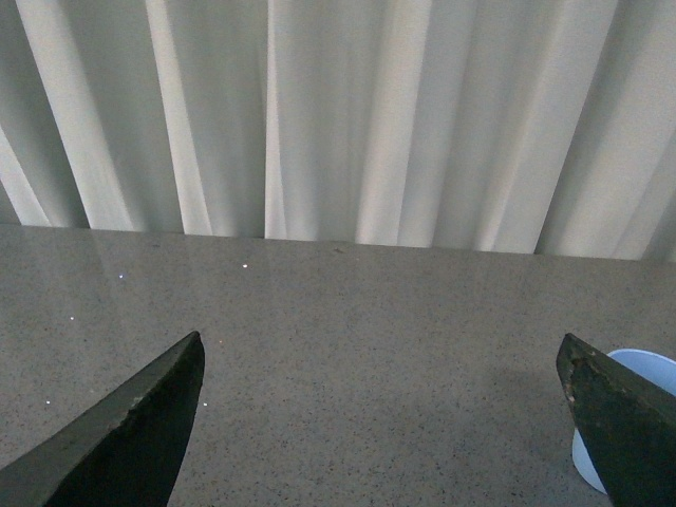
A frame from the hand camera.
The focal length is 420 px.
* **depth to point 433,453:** 36.8 cm
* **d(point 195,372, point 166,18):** 53.0 cm
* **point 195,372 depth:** 9.4 cm
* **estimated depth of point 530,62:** 51.8 cm
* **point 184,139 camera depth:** 58.5 cm
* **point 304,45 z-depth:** 51.7 cm
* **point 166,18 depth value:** 49.0 cm
